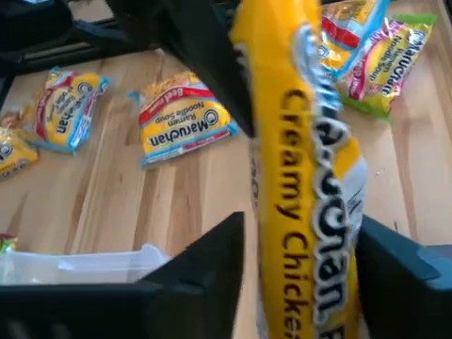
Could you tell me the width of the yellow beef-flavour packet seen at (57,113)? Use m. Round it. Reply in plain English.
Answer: 0.09 meters
